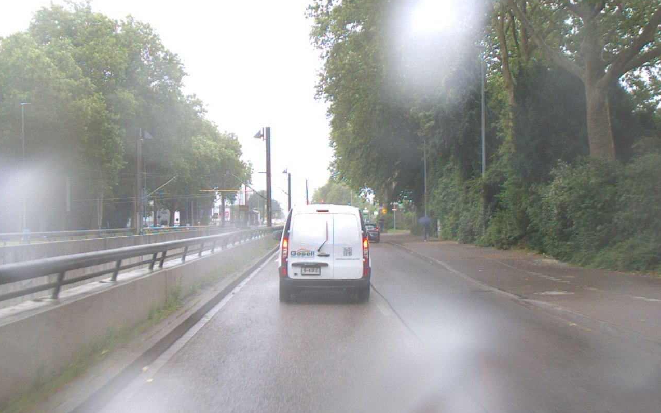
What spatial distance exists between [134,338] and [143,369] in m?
1.24

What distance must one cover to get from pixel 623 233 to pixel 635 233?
448 millimetres

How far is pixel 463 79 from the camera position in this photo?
51719mm

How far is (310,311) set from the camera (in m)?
14.7

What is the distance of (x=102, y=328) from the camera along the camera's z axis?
894cm

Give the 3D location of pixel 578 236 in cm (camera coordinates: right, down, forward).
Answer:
(832, 96, 2808)

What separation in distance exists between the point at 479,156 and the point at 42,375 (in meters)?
44.5

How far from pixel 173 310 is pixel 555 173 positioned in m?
20.2

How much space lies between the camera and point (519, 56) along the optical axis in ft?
133

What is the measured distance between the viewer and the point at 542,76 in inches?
1285

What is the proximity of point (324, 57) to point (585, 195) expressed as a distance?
42.9 metres

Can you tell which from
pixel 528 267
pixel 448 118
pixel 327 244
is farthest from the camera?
pixel 448 118

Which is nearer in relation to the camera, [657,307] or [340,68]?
[657,307]

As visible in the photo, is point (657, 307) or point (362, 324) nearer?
point (362, 324)

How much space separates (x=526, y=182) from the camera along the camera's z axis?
34588 millimetres

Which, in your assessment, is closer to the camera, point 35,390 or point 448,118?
point 35,390

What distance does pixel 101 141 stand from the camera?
79811mm

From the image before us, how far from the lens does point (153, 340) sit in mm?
9658

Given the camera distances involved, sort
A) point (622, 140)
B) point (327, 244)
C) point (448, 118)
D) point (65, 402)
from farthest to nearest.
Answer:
point (448, 118) > point (622, 140) > point (327, 244) > point (65, 402)

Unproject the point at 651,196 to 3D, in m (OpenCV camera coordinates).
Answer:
(8.59, -0.26, 22.36)

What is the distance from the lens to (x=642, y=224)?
2441cm

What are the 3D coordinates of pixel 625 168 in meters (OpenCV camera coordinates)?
(9.57, -1.17, 27.14)

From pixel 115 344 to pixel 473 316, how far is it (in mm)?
6790
